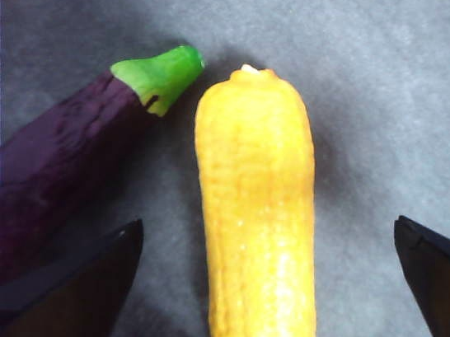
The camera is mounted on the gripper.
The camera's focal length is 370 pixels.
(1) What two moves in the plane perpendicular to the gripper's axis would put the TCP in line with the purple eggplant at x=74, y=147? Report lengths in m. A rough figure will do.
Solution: left by 0.07 m / up by 0.03 m
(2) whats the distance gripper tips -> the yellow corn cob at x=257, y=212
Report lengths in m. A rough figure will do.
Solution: 0.01 m
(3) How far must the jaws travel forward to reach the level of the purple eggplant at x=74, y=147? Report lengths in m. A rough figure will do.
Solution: 0.01 m
